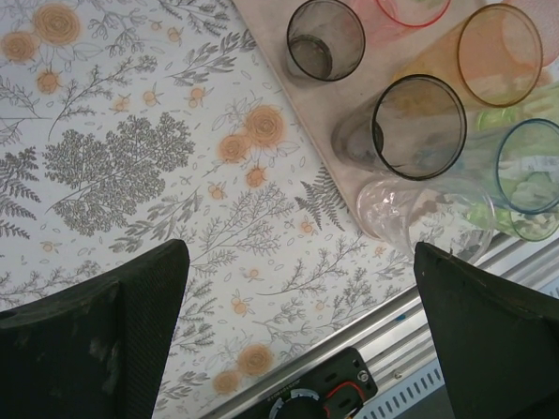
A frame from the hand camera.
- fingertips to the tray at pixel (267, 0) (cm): 33.5
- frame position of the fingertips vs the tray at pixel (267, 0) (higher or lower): lower
